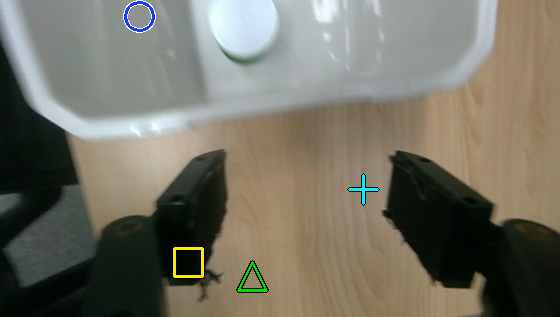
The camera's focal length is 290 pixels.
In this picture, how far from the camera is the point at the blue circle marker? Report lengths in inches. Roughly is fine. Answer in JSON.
{"result_in": 8}

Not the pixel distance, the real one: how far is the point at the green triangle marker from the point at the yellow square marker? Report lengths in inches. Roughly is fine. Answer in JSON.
{"result_in": 8}

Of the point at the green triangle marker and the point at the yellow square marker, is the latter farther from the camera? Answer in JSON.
{"result": false}

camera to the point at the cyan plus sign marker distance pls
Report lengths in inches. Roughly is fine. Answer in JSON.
{"result_in": 10}

